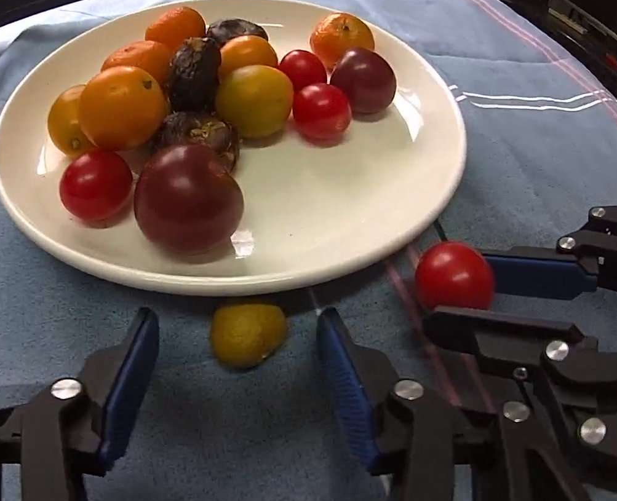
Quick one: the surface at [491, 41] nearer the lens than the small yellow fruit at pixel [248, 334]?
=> no
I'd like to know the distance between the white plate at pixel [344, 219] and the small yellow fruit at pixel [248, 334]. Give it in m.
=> 0.073 m
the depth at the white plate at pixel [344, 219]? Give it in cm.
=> 16.6 cm
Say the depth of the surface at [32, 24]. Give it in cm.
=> 27.6 cm
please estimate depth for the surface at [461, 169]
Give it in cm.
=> 15.5 cm
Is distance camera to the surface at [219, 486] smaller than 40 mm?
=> no
